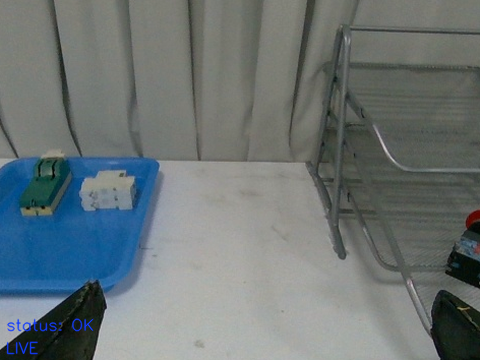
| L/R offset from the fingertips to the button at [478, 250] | right: 21.6 centimeters |
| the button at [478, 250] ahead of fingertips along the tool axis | 20.8 centimeters |
